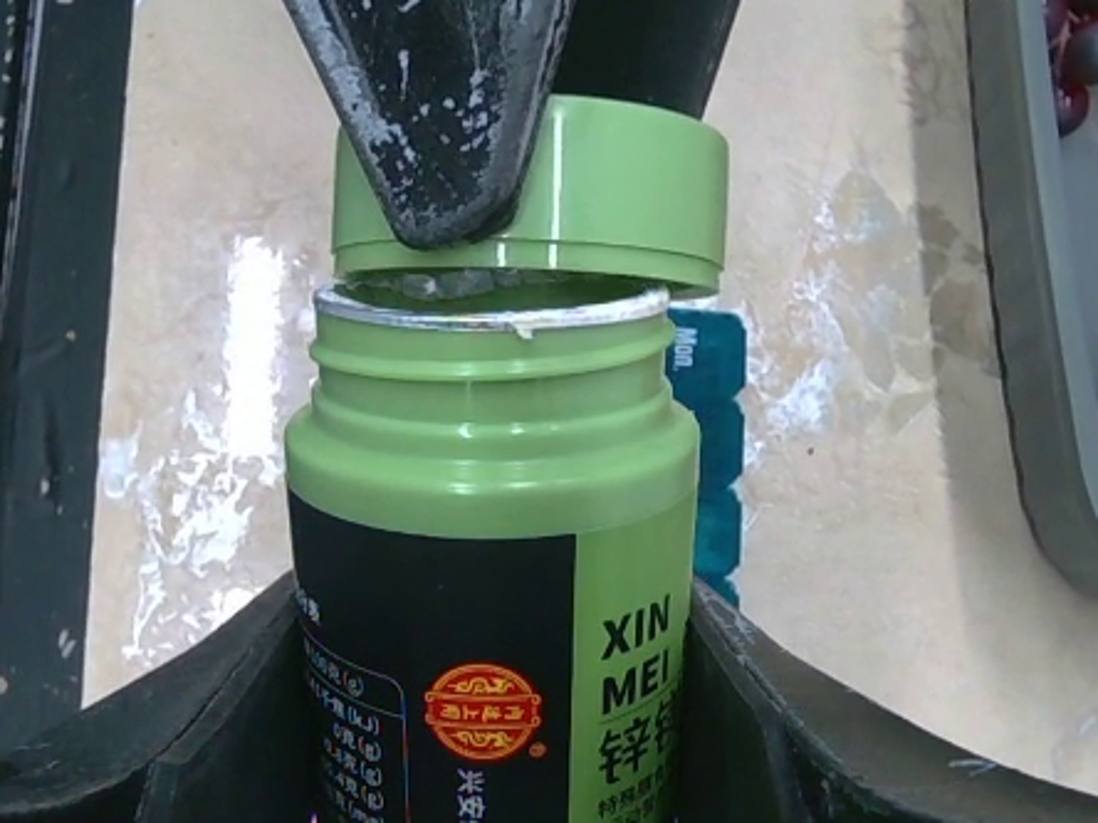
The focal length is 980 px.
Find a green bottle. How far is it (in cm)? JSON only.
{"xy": [490, 448], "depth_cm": 9.4}
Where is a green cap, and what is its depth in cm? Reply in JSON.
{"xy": [626, 179], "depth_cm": 9.6}
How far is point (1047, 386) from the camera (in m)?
0.288
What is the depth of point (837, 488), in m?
0.328
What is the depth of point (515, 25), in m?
0.089
